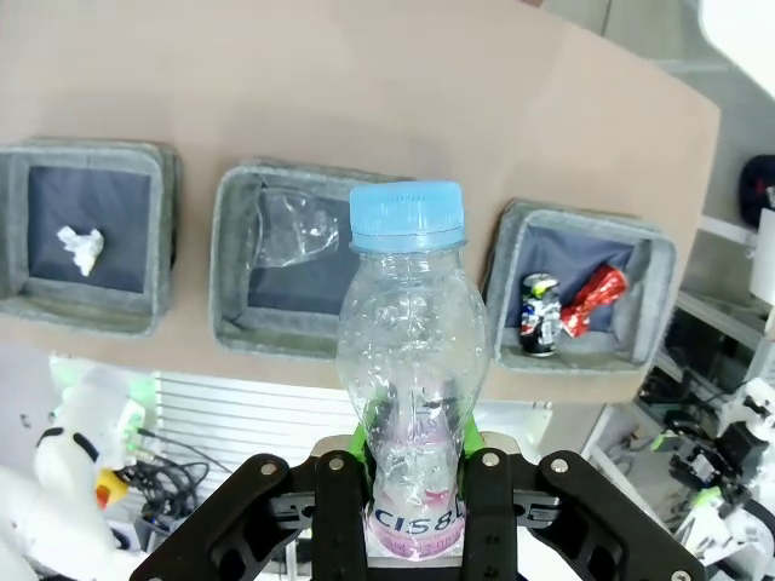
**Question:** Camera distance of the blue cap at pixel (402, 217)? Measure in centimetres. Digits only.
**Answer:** 10

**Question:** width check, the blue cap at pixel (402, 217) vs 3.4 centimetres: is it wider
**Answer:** no

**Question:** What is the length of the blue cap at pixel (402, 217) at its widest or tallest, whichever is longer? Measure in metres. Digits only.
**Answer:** 0.03

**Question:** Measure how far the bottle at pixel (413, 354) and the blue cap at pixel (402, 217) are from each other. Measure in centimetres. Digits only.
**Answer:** 3

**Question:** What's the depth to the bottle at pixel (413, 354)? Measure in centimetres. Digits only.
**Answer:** 10

